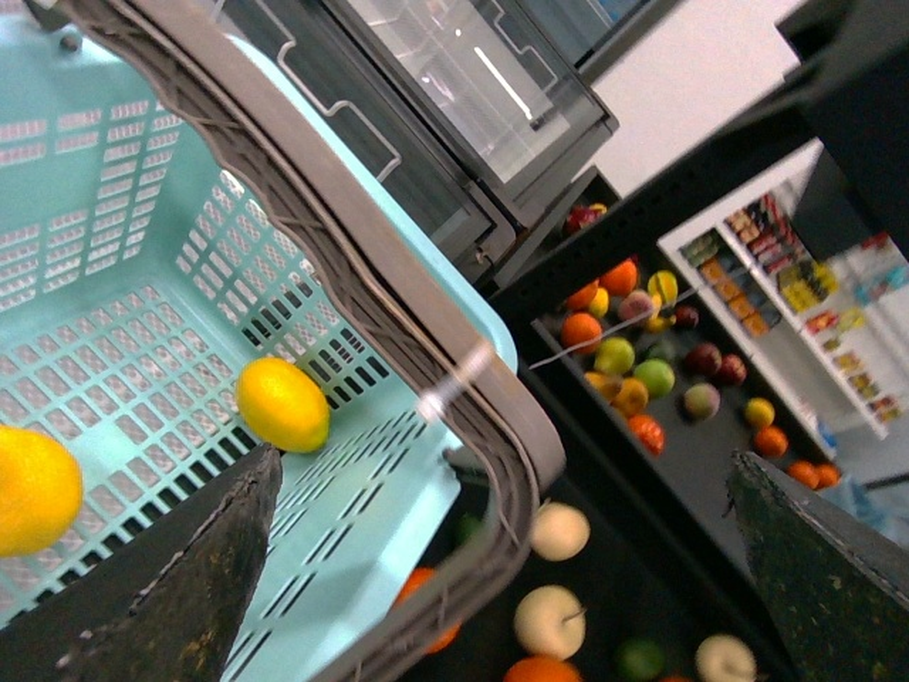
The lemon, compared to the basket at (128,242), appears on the right side in the image.
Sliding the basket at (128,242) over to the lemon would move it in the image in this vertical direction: down.
